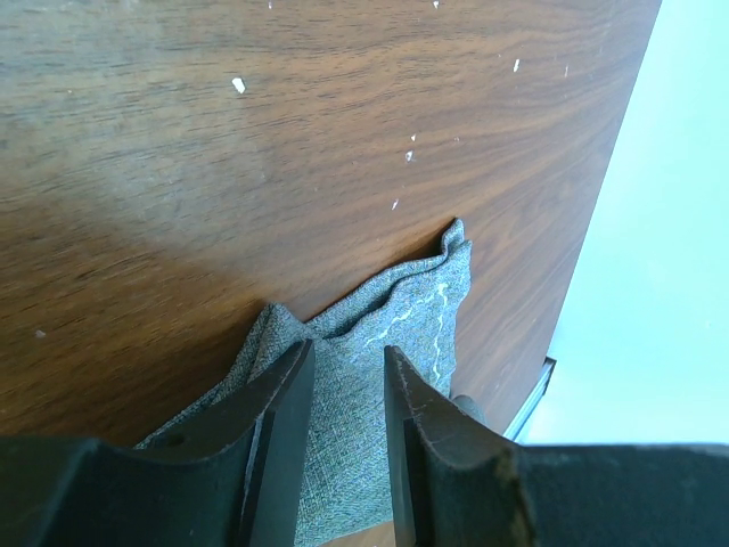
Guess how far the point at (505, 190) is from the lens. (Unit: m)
Looks like 0.272 m.
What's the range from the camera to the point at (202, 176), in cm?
I'd estimate 10.4 cm.
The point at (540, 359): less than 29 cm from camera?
no
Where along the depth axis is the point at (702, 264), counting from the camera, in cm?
55.2 cm.
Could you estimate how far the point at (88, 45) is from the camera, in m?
About 0.078 m.
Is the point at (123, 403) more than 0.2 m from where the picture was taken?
no
